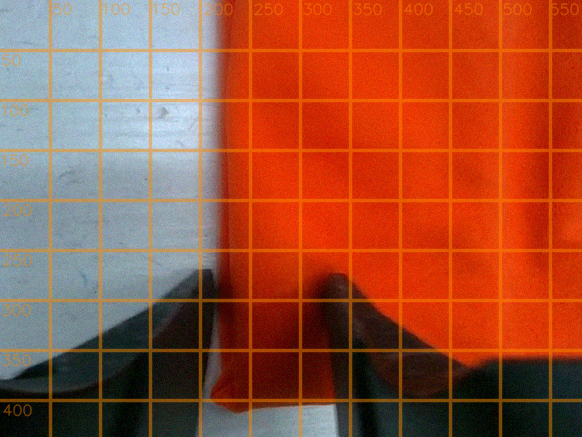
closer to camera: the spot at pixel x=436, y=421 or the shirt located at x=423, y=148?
The nearer to the camera, of the spot at pixel x=436, y=421 and the shirt located at x=423, y=148, is the spot at pixel x=436, y=421.
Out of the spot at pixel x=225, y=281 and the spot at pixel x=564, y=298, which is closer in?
Weighing the spot at pixel x=225, y=281 against the spot at pixel x=564, y=298 for camera distance, the nearer is the spot at pixel x=225, y=281.
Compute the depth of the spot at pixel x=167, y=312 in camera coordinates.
The depth of the spot at pixel x=167, y=312 is 108 mm.
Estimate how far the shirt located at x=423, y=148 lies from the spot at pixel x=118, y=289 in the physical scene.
distance from the spot at pixel x=118, y=289 to the shirt located at x=423, y=148 is roughly 103 mm
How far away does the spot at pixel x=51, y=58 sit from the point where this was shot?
Along the camera's viewing axis, the spot at pixel x=51, y=58 is 135 mm out.
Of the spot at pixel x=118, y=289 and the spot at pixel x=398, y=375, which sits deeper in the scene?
Of the spot at pixel x=118, y=289 and the spot at pixel x=398, y=375, the more distant from the viewpoint is the spot at pixel x=118, y=289.
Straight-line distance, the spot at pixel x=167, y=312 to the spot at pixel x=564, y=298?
The Euclidean distance from the spot at pixel x=167, y=312 to the spot at pixel x=564, y=298 measures 145 mm.
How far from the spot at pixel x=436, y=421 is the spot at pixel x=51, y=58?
A straight line from the spot at pixel x=51, y=58 to the spot at pixel x=436, y=421 would be 134 mm long.
